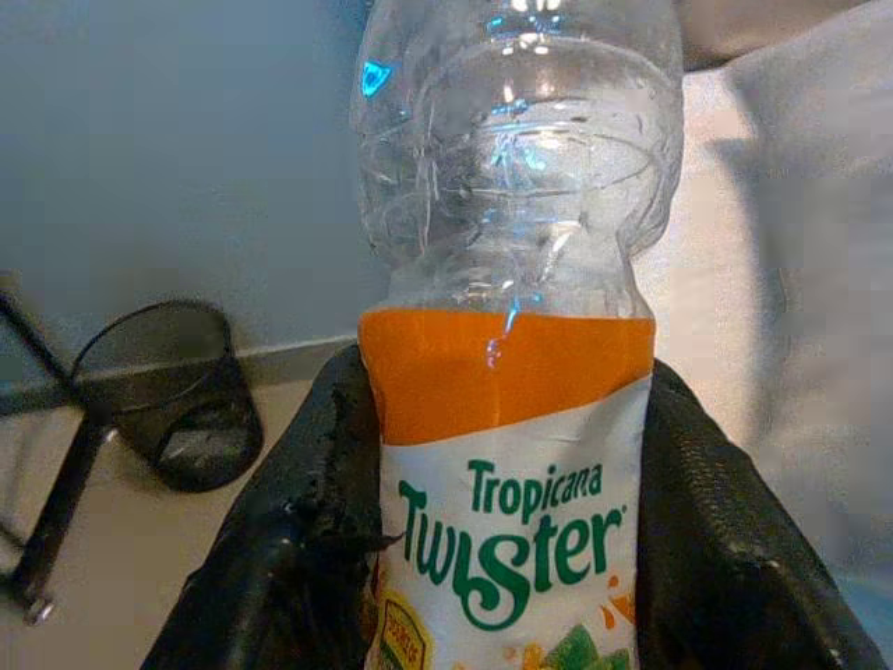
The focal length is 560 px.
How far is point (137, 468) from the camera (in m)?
1.003
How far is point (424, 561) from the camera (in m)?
0.066
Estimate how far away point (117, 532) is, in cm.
91.8
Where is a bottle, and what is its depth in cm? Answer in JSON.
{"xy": [519, 554], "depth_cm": 6.3}
